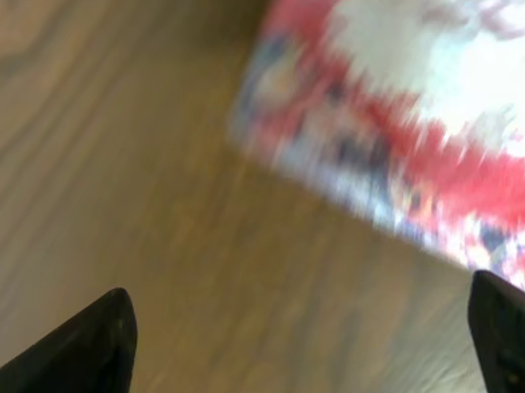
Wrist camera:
1. Looking down from my wrist, is the wrapper at (x=478, y=95) off to my left? (yes/no)
no
2. How far does the hand have to reach forward to get level with the wrapper at (x=478, y=95)? Round it.
5cm
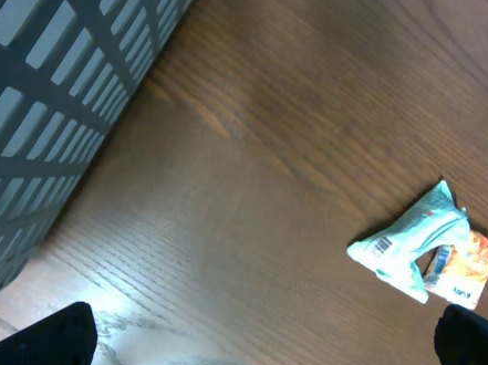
3. Looking down from my wrist, is the orange packet at (x=458, y=270) off to my left? (yes/no)
no
4. How far does the hand have to reach forward to get level with the orange packet at (x=458, y=270)? Round it.
22cm
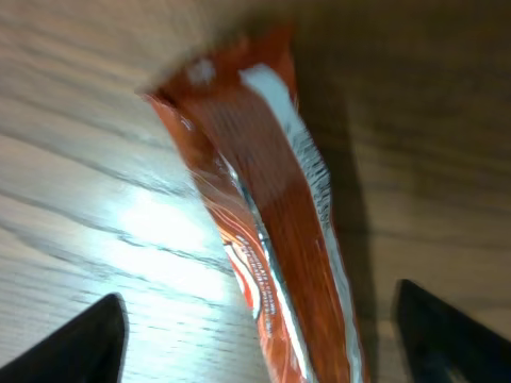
5. Looking down from my wrist, is the orange packet at (x=313, y=355) off to my left? (yes/no)
no
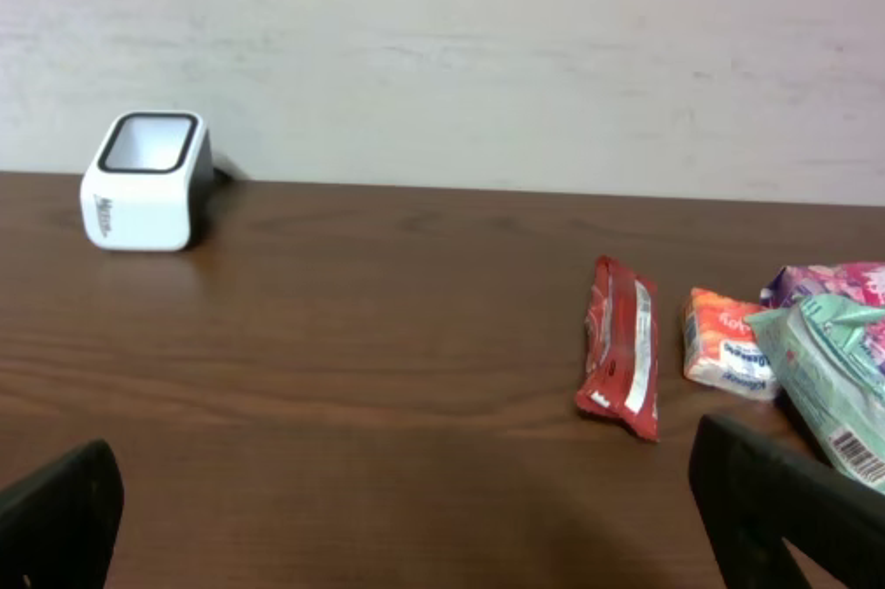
6. Looking down from my wrist, is the green packet at (x=882, y=430) off to my left? (yes/no)
no
